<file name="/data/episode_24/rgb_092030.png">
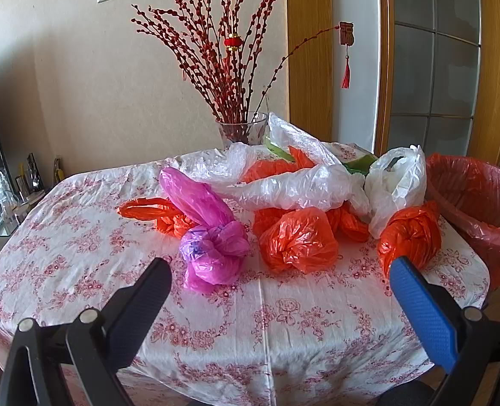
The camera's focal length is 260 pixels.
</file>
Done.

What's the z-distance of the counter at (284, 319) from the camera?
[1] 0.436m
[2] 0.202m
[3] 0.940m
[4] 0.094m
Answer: 2
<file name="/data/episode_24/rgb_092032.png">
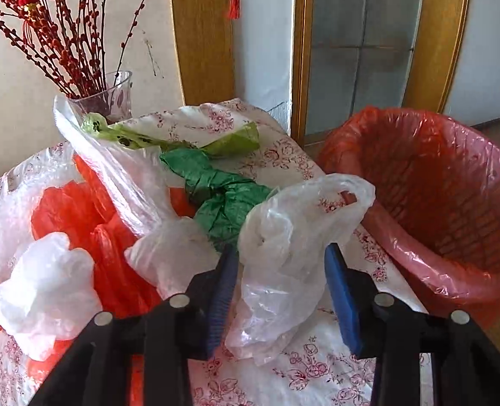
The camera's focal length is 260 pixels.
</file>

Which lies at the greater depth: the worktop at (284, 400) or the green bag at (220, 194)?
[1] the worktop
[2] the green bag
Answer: 2
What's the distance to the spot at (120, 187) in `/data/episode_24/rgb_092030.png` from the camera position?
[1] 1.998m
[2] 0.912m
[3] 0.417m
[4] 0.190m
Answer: 3
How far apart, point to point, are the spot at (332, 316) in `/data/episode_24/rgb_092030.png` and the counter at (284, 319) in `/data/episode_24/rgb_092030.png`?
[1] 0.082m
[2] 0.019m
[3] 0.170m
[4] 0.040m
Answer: 4
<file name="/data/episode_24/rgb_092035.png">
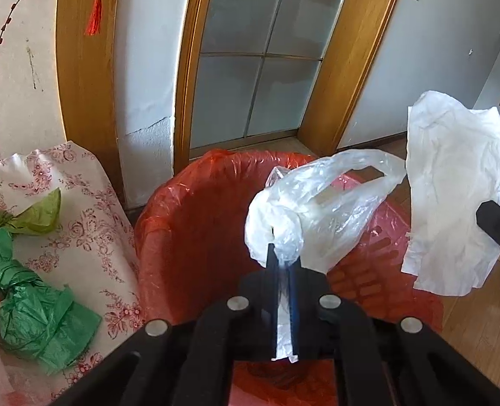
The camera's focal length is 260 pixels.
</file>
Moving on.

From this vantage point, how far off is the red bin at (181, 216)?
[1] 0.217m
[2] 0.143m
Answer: 1
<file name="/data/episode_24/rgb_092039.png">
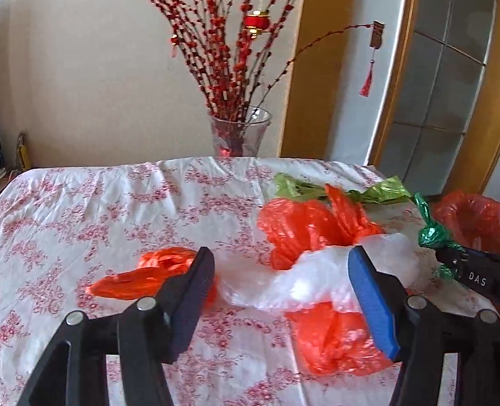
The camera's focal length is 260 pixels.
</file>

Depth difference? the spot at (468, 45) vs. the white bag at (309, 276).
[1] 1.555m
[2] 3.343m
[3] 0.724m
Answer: 3
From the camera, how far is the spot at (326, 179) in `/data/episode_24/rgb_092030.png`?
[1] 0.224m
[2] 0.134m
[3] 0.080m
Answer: 1
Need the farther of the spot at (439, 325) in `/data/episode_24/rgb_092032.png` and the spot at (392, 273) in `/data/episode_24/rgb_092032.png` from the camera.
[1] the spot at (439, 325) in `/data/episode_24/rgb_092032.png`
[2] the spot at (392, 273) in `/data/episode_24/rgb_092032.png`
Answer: 2
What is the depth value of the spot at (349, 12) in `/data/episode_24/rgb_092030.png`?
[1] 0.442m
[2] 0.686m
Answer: 2
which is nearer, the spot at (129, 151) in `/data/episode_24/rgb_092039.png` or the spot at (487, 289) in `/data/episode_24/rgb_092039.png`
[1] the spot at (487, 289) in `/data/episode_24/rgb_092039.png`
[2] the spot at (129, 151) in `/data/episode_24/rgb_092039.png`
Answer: 1
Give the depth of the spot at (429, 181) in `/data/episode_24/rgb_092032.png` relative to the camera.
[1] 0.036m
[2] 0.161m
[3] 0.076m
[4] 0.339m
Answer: 4
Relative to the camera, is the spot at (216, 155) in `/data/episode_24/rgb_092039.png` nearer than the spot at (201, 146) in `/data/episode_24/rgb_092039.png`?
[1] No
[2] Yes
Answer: 2
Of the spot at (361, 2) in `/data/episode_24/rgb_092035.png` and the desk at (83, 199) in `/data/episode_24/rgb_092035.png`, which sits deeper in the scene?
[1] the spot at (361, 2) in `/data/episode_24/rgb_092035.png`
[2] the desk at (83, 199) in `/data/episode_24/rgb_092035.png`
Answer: 1
